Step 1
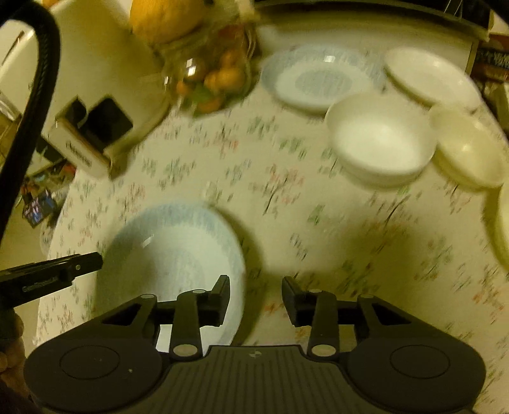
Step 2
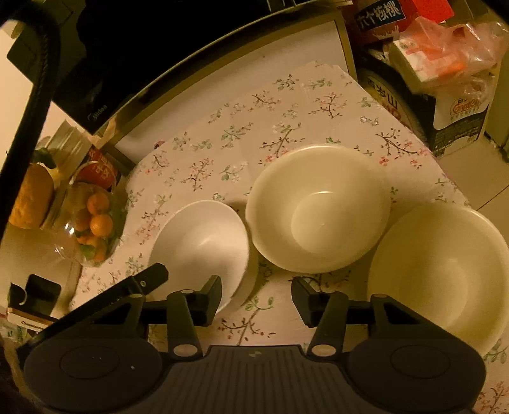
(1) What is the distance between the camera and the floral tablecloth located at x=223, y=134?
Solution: 33.6 cm.
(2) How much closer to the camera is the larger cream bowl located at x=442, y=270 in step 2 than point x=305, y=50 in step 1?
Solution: 16.5 cm.
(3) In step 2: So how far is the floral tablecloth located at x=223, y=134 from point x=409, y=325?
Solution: 33.9 cm.
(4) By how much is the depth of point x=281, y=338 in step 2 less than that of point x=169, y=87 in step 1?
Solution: 9.5 cm.
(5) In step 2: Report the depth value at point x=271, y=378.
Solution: 4.6 cm.
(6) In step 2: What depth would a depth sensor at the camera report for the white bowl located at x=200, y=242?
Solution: 21.1 cm.
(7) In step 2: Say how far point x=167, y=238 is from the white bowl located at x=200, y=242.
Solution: 3.1 cm.
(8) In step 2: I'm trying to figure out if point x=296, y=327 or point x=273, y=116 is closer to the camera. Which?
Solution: Point x=296, y=327.
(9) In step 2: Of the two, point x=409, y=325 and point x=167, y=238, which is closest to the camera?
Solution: Point x=409, y=325.
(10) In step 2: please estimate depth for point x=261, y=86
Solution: 35.9 cm.
